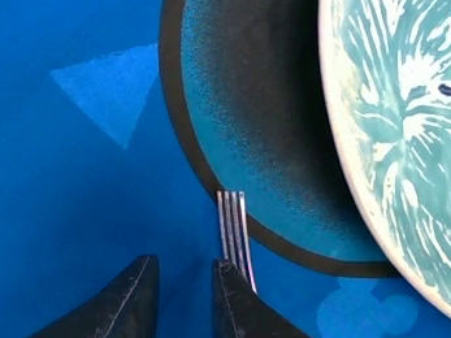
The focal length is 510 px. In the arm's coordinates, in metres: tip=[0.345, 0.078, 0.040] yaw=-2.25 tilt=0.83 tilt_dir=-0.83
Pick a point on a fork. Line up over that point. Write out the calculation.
Fork: pixel (230, 200)
Spot straight below the gripper: (179, 262)
Error right in the picture ≈ 0.016 m
Error up in the picture ≈ 0.020 m
Picture right, in the arm's axes = (cos(yaw), sin(yaw)) = (cos(-2.25), sin(-2.25)) = (-0.628, -0.778)
Picture up, in the arm's axes = (-sin(yaw), cos(yaw)) = (0.778, -0.628)
Move = error right · picture right + error up · picture up = 0.016 · (-0.628, -0.778) + 0.020 · (0.778, -0.628) = (0.006, -0.025) m
Goal = tip + move = (0.345, 0.078) + (0.006, -0.025) = (0.351, 0.053) m
Distance to move = √(0.006² + (-0.025)²) = 0.026 m
Lined up before the move (within 0.02 m)? 0.026 ≥ 0.02, so no
